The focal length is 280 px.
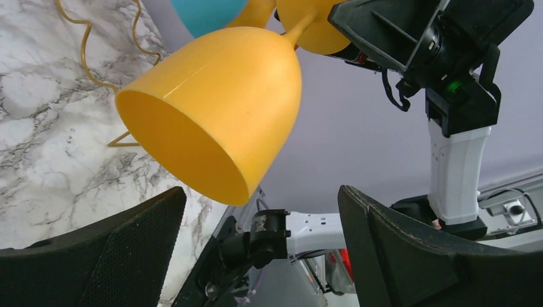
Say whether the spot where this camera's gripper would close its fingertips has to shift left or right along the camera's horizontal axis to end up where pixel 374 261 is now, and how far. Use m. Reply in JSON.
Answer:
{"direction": "right", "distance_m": 0.043}

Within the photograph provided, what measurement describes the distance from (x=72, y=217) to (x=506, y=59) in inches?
33.31

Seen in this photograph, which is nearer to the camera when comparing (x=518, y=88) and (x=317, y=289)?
(x=518, y=88)

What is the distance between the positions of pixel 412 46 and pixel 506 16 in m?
0.139

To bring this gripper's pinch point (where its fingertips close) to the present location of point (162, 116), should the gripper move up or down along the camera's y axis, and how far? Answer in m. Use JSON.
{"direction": "up", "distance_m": 0.040}

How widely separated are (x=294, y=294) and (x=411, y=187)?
444mm

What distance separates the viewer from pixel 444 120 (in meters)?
0.342

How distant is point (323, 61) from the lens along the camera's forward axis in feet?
2.201

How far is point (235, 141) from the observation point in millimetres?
111

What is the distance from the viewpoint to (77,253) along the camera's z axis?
67 millimetres

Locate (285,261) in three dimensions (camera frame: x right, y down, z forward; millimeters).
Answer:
(35, 311, 819)

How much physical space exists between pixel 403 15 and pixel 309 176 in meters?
0.604

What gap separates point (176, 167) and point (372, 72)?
0.616m

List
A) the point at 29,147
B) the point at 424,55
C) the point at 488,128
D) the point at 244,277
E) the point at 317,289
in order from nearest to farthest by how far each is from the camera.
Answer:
1. the point at 424,55
2. the point at 29,147
3. the point at 488,128
4. the point at 244,277
5. the point at 317,289

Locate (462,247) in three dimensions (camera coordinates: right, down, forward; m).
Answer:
(0.045, 0.022, 0.066)

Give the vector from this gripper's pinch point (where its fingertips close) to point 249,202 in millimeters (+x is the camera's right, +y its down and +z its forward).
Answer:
(-59, 104, 599)

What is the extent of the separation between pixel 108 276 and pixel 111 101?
17.14 inches

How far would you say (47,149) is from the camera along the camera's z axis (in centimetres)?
32.0

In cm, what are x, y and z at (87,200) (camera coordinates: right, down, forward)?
(-23.2, 5.4, 34.1)

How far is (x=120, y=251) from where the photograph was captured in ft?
0.280

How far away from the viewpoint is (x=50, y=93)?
0.352 m

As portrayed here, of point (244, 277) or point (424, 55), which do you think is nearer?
point (424, 55)

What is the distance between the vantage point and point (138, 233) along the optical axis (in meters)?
0.097

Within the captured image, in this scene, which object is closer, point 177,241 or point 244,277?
point 177,241

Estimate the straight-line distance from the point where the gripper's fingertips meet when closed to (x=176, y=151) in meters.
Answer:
0.054

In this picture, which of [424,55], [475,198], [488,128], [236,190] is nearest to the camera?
[236,190]

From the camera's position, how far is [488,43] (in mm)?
286
